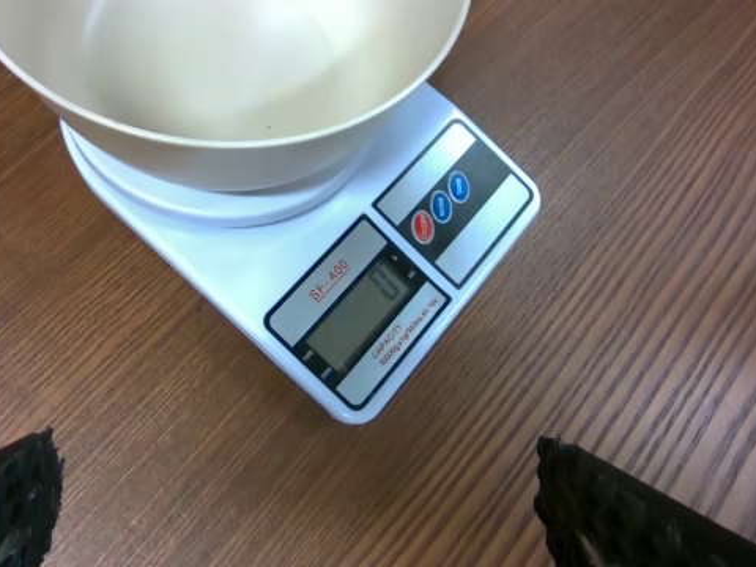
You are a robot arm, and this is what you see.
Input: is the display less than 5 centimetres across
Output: Yep
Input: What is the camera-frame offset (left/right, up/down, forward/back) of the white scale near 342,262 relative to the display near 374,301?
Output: Left: 1.4 centimetres, then up: 1.7 centimetres, then back: 0.0 centimetres
